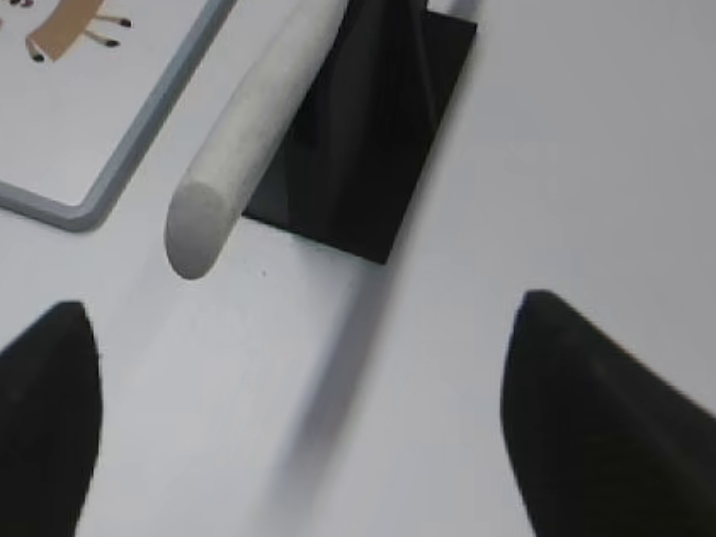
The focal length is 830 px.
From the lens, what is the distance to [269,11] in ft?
1.471

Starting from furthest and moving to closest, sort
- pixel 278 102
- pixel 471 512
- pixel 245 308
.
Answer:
pixel 245 308 > pixel 471 512 > pixel 278 102

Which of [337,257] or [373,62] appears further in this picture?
[337,257]

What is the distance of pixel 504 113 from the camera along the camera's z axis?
422 millimetres

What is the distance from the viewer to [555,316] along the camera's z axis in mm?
111

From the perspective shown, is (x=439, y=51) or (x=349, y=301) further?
(x=439, y=51)

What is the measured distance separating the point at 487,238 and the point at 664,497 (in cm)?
31.4

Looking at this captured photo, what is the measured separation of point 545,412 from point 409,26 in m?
0.273

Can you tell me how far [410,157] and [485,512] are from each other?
0.163 metres

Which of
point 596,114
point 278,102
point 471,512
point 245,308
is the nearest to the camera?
point 278,102

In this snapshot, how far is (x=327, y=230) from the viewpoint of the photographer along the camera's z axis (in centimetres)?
37.8

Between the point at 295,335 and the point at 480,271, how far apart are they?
0.292 ft

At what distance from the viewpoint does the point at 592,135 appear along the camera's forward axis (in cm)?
41.7

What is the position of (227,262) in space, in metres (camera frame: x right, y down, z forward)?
(-0.060, -0.003, 0.380)

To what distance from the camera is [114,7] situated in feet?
1.434

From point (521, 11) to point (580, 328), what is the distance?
1.248 feet

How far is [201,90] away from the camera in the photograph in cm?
42.4

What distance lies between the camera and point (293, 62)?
0.251m

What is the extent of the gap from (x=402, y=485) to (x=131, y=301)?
0.459 feet

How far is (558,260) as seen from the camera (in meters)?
0.386

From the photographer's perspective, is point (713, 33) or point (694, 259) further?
point (713, 33)

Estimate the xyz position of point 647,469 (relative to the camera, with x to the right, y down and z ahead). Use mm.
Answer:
(27, 19, 82)

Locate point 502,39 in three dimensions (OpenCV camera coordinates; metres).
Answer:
(0.078, -0.123, 0.443)
